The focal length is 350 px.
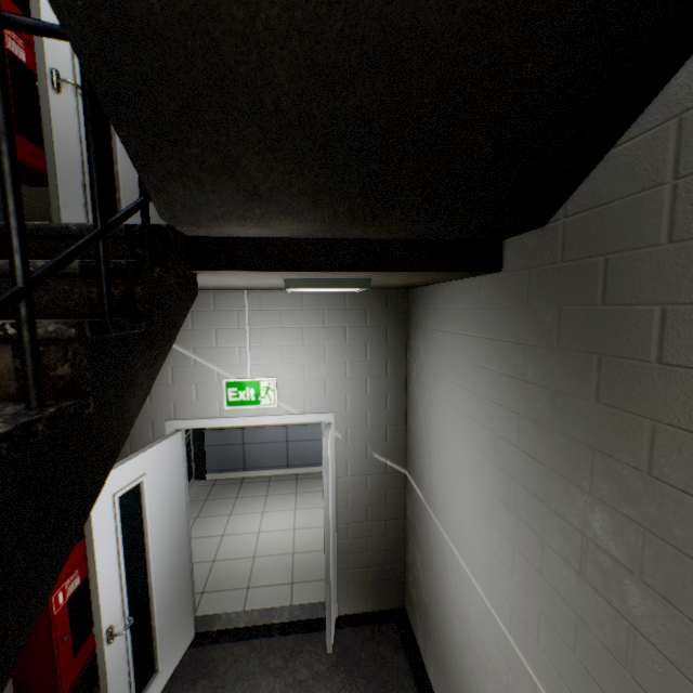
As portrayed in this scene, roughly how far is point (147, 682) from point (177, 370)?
2497 millimetres

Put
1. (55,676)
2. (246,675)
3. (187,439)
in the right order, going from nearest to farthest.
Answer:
(55,676), (246,675), (187,439)

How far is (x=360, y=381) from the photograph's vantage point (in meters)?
3.37

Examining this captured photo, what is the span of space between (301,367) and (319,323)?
0.46 m

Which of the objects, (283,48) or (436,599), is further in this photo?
(436,599)

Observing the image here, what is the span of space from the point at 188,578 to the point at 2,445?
351cm

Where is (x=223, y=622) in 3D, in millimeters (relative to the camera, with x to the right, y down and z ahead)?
(-1257, 2819, 3545)

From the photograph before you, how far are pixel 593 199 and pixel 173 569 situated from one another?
3.90m

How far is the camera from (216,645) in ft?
10.8

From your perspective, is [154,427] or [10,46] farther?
[154,427]

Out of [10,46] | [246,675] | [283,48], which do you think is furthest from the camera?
[246,675]

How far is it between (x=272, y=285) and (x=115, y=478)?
174 centimetres

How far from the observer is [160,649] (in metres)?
2.89

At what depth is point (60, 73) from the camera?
2002 millimetres

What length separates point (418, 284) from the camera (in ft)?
8.64

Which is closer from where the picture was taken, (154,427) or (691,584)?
(691,584)

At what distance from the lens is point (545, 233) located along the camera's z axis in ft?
4.71

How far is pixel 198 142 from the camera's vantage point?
1.00m

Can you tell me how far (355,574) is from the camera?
141 inches

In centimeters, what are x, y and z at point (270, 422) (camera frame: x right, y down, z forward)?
(-72, 72, 328)

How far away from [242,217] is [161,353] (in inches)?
22.5

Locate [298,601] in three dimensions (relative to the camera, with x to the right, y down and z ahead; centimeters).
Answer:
(-53, 279, 379)

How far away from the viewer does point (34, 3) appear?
1.89m
